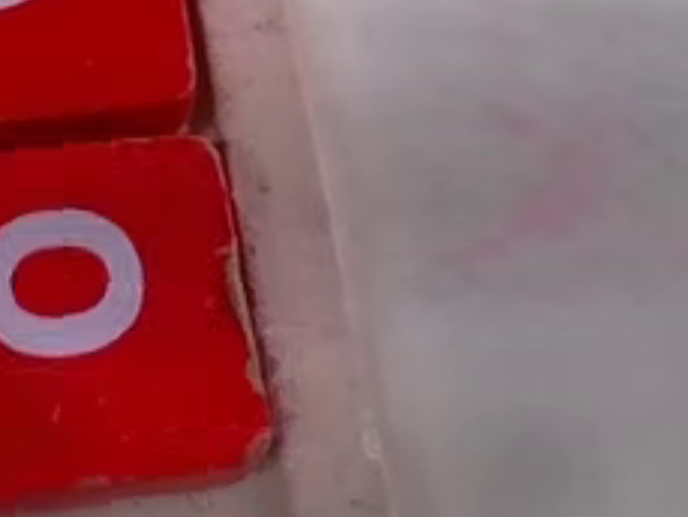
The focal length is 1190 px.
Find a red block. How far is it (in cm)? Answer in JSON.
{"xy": [70, 341], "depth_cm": 9.9}
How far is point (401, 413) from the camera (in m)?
0.108
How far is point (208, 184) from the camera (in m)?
0.104
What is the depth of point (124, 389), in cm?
9.7
